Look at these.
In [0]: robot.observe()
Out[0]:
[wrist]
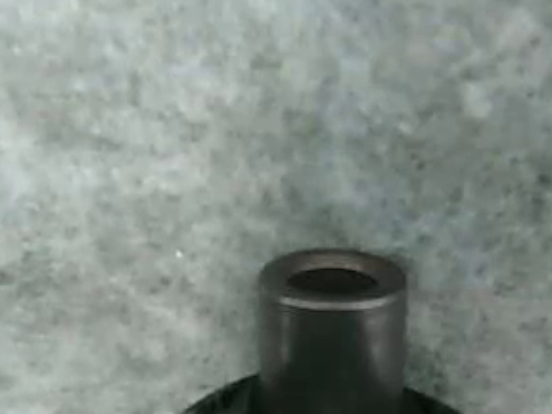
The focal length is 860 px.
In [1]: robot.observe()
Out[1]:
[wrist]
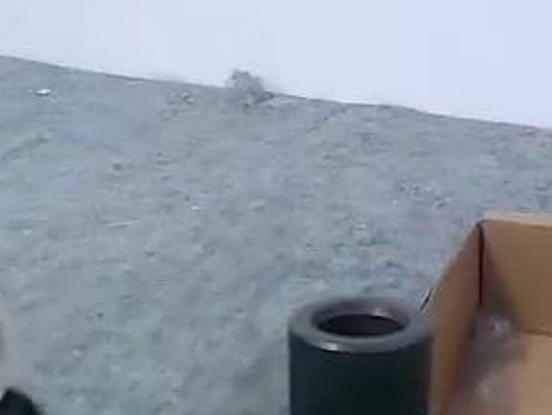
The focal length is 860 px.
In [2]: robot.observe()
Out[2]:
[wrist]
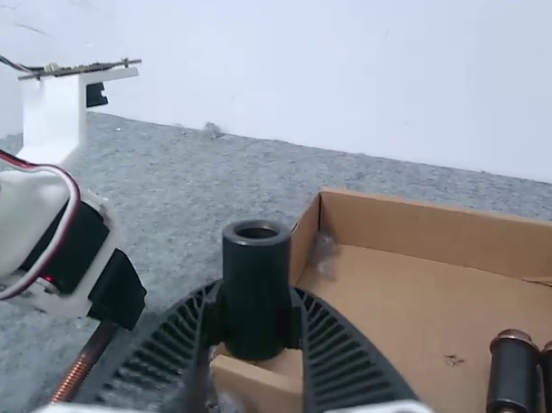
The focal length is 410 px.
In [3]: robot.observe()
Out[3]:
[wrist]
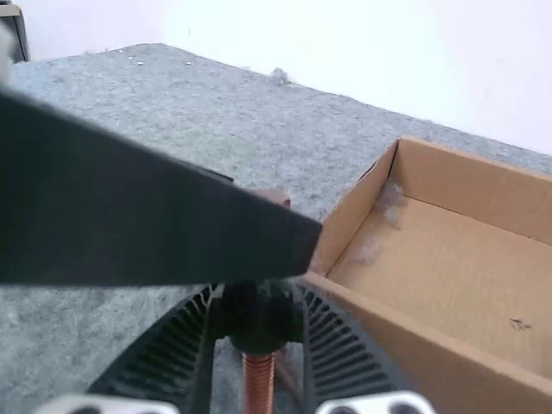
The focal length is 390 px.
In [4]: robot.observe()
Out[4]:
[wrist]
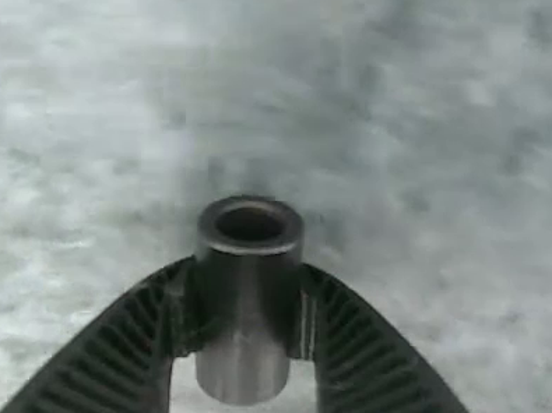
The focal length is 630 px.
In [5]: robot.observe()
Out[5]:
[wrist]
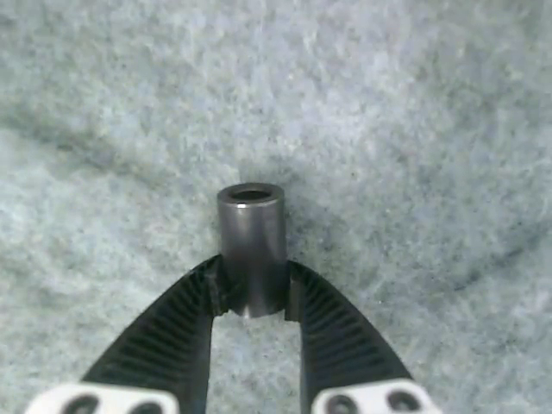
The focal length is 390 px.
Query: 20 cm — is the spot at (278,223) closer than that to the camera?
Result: yes
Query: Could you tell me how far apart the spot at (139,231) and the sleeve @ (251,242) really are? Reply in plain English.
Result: The spot at (139,231) and the sleeve @ (251,242) are 3.7 cm apart.
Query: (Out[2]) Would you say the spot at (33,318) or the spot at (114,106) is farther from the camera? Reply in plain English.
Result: Given the spot at (33,318) and the spot at (114,106), the farther one from the lens is the spot at (114,106).
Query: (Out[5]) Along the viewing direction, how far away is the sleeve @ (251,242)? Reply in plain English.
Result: Seen from the camera, the sleeve @ (251,242) lies at a depth of 10.3 cm.
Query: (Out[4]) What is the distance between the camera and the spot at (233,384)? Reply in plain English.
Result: The camera is separated from the spot at (233,384) by 11.6 cm.
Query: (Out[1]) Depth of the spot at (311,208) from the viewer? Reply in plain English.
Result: The camera depth at the spot at (311,208) is 37.8 cm.
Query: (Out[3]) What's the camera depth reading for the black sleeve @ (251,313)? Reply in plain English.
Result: The distance between the lens and the black sleeve @ (251,313) is 10.6 cm.
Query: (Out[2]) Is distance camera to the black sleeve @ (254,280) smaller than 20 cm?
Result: yes
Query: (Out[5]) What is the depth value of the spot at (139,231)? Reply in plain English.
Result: Looking through the camera, the spot at (139,231) is about 11.6 cm away.
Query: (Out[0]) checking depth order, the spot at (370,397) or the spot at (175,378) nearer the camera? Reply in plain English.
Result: When the spot at (370,397) and the spot at (175,378) are compared by distance to the camera, the closer is the spot at (370,397).
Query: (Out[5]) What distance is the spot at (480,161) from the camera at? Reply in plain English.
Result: From the lens, the spot at (480,161) is about 11.9 cm away.
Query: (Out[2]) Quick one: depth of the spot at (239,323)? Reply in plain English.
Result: Along the camera's viewing axis, the spot at (239,323) is 10.9 cm out.
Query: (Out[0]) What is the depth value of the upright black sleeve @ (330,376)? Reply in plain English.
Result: The distance from the camera to the upright black sleeve @ (330,376) comes out to 10.2 cm.
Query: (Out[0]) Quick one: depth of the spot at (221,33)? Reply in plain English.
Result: The distance from the camera to the spot at (221,33) comes out to 11.0 cm.
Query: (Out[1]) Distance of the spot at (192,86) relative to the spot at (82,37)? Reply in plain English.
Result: The spot at (82,37) and the spot at (192,86) sit about 8.8 cm from each other.
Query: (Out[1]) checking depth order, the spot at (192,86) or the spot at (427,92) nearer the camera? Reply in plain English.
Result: Between the spot at (192,86) and the spot at (427,92), the one that comes first in depth is the spot at (427,92).
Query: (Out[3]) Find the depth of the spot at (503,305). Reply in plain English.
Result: Seen from the camera, the spot at (503,305) lies at a depth of 20.1 cm.
